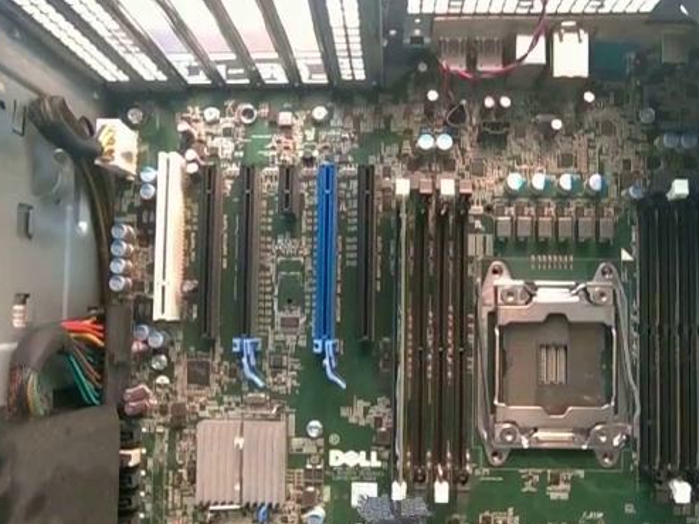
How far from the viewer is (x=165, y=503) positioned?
0.28 metres

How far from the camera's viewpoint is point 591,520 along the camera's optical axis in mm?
268

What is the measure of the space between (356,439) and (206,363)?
88 millimetres

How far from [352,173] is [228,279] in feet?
0.28

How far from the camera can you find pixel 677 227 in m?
0.28

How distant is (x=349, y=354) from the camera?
0.939 feet

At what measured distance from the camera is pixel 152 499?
0.934 feet

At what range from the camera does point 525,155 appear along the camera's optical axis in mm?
292

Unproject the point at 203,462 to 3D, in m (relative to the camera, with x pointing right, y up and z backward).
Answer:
(-0.073, -0.101, -0.275)

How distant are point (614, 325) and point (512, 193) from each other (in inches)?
3.32

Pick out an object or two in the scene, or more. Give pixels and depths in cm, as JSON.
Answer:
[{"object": "empty CPU socket", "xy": [552, 363], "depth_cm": 27.7}, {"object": "ribbed silver heatsink", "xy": [240, 462], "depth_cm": 27.7}, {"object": "green motherboard", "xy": [340, 421], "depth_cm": 28.3}]

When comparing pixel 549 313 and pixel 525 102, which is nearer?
pixel 549 313

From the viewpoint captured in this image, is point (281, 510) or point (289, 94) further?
point (289, 94)

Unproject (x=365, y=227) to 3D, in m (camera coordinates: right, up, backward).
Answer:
(0.008, 0.017, -0.288)

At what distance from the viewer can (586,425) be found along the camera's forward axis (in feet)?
0.88

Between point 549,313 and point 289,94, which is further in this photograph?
point 289,94

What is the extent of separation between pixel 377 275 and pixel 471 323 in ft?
0.18

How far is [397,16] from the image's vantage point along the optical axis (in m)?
0.27
